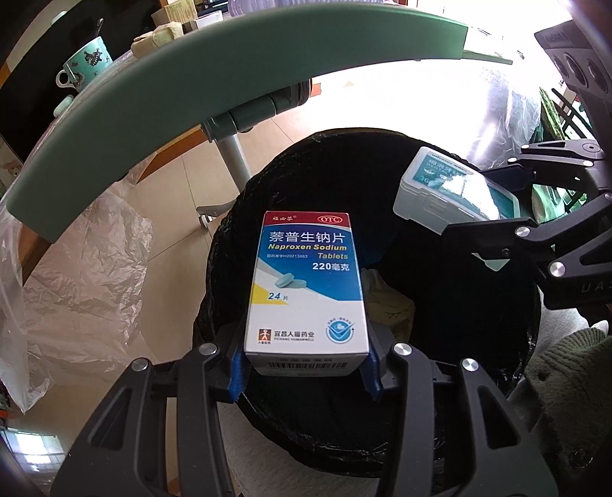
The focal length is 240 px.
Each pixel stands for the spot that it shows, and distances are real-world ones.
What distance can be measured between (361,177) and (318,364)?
16.9 centimetres

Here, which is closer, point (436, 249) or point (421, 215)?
point (421, 215)

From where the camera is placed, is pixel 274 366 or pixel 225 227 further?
pixel 225 227

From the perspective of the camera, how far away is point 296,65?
78 mm

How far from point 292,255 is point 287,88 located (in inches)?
6.90

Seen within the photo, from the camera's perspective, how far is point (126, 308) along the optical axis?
0.353 m

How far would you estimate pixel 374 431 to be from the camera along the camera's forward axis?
0.361 feet

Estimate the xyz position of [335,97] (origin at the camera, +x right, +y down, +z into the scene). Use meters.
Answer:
(0.216, -1.039, 1.352)

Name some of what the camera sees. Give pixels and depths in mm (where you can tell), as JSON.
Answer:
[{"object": "black-lined bin", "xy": [383, 237], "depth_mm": 268}, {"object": "tablet box", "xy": [308, 283], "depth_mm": 94}, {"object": "green knitted sleeve", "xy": [565, 366]}]

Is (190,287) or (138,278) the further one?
(190,287)

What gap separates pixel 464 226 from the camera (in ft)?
0.317

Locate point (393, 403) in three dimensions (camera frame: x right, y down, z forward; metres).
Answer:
(0.029, 0.050, 0.060)

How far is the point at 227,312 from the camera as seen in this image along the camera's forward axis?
0.432ft

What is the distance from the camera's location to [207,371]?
0.067 m

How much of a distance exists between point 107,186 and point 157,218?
3.794 feet

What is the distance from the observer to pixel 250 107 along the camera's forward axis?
0.600 ft

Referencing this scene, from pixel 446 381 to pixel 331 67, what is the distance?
0.139 meters

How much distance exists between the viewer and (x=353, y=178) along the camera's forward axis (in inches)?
7.93
